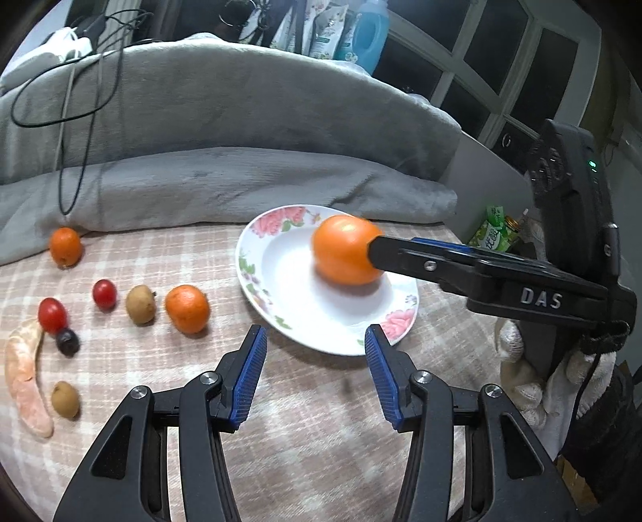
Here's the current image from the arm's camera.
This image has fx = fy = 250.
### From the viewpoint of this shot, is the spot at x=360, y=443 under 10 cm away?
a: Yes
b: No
b: No

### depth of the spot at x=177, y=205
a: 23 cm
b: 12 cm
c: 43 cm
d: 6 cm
a: 23 cm

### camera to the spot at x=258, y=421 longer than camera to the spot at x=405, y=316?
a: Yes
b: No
b: No

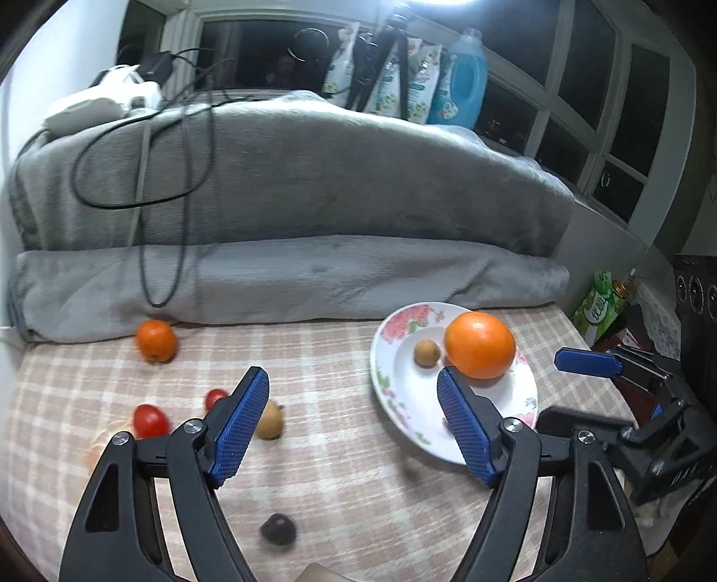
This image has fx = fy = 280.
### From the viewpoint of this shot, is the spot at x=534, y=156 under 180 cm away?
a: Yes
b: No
a: Yes

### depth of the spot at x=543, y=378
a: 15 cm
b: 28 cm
b: 28 cm

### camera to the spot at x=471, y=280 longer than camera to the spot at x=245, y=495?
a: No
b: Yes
b: Yes

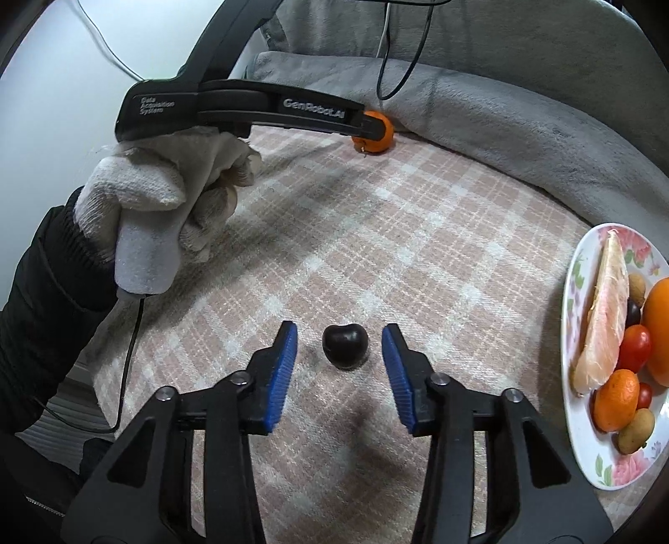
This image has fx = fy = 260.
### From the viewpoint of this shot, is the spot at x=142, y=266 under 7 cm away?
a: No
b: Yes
a: No

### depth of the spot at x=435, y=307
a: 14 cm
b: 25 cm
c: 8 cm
a: 14 cm

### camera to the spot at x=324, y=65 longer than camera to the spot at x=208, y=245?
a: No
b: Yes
b: Yes

